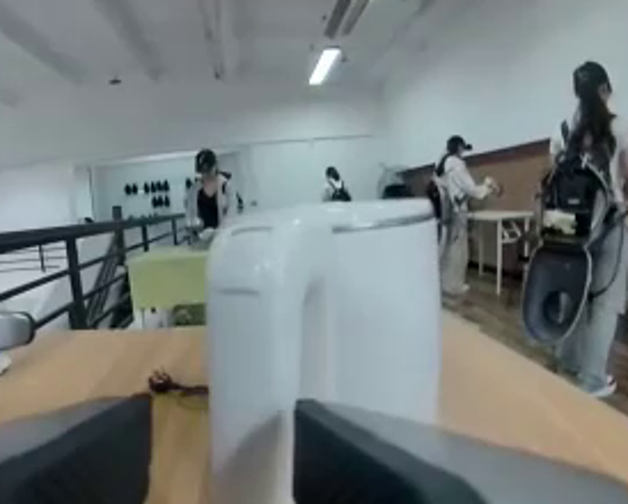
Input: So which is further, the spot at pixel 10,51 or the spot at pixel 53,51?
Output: The spot at pixel 53,51.
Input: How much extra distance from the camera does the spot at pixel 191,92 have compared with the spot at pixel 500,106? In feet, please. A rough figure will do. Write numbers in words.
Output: Seven feet.
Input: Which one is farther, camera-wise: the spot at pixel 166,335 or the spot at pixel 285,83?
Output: The spot at pixel 285,83.
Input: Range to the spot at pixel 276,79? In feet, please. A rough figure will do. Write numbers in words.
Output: Twenty feet.
